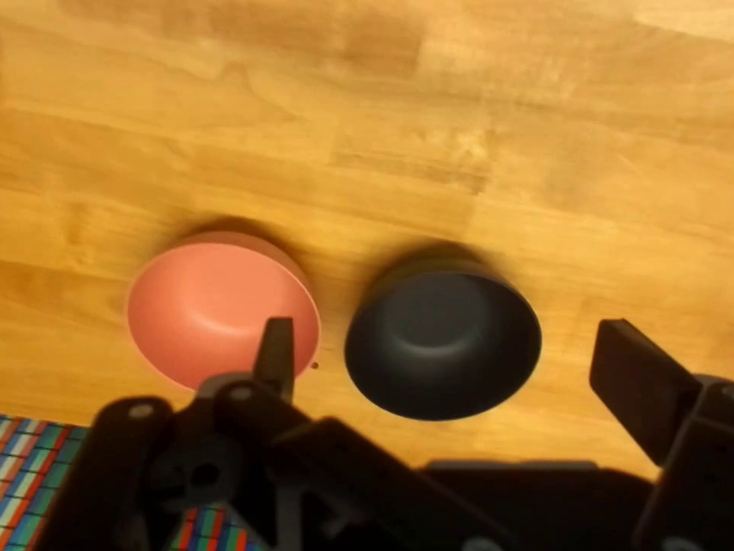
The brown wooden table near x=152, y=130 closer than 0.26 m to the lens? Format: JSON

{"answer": false}

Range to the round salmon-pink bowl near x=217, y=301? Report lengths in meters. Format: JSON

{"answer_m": 0.543}

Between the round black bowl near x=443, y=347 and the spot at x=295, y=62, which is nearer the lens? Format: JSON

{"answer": "spot at x=295, y=62"}

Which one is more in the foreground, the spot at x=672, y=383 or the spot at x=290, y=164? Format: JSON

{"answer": "spot at x=672, y=383"}

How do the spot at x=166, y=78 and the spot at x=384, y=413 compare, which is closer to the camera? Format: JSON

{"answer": "spot at x=166, y=78"}

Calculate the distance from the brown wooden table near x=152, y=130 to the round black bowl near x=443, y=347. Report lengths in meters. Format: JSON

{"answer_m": 0.340}

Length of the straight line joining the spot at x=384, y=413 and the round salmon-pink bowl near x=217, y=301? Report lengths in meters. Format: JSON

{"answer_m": 0.226}

